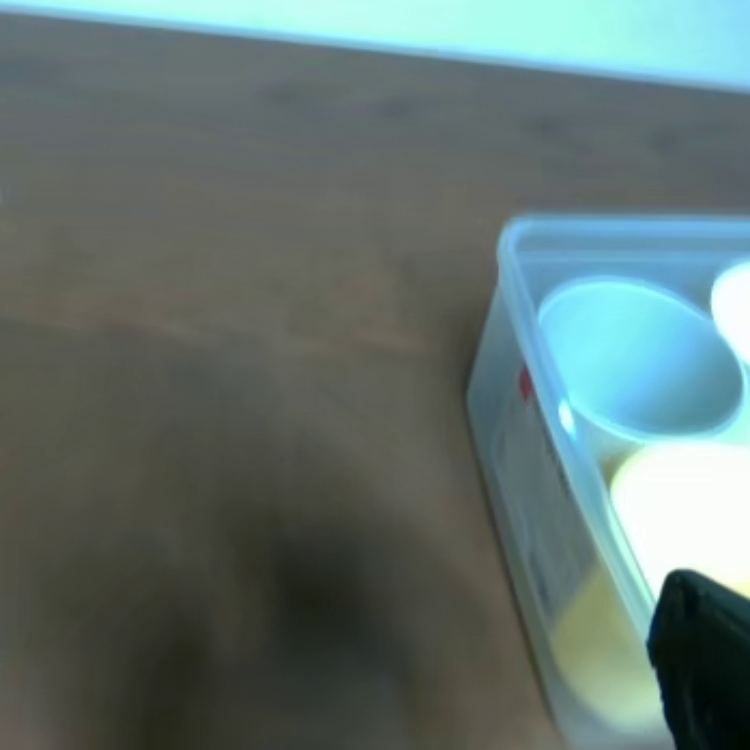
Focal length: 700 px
[request] How far do the fingertips need to slide left or right to match up with the container seen at (585, 592), in millimeters?
[reply] Maybe 81 millimeters right.
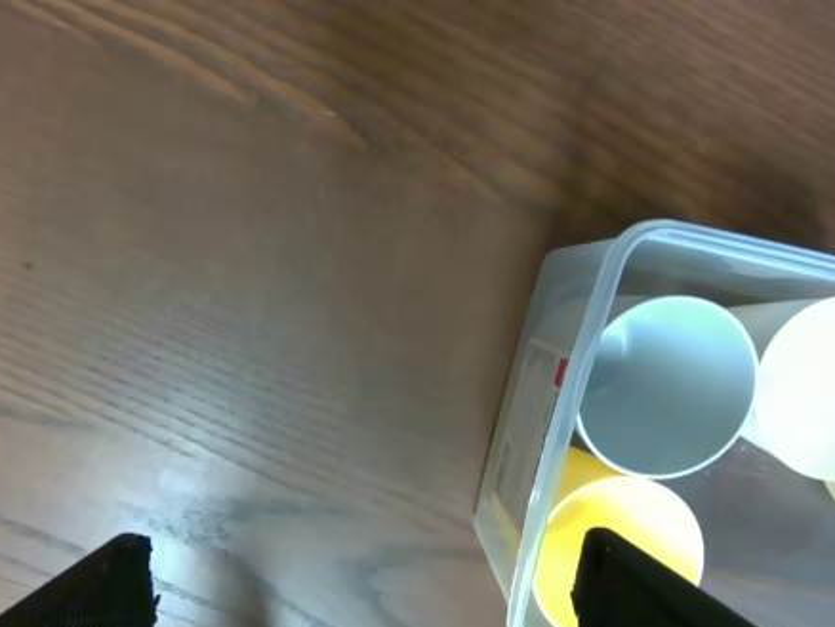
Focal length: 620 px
[request] How far do the fingertips need to slide left or right to match up with the yellow cup seen at (624, 504), in millimeters?
[reply] Maybe 122 millimeters right.
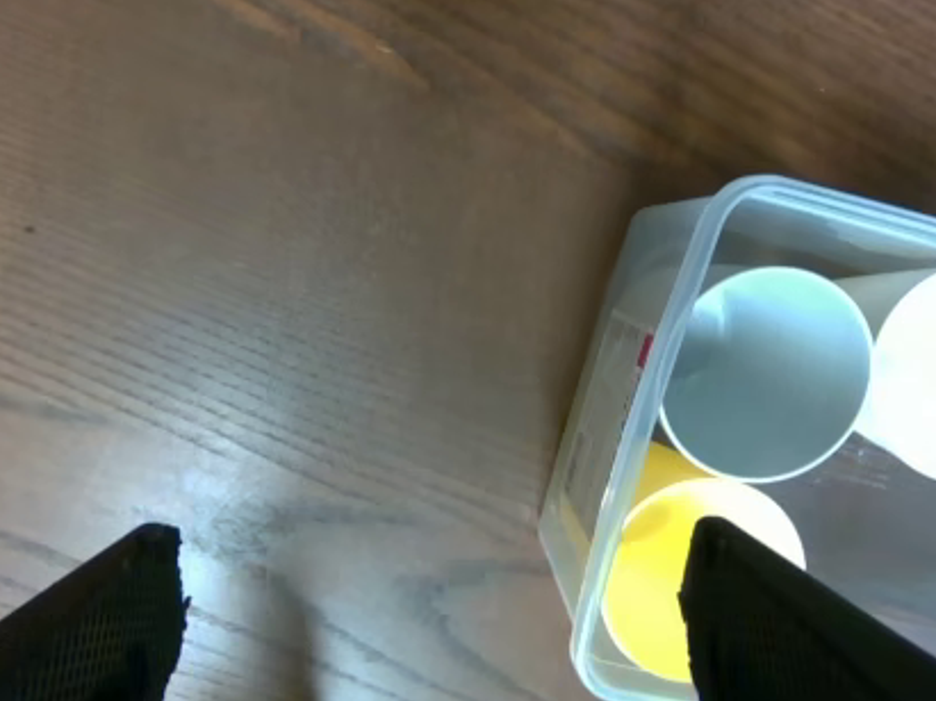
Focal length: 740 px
[request] How far do the fingertips need to slide left or right to match up with the yellow cup seen at (682, 497), in millimeters?
[reply] Maybe 100 millimeters right.
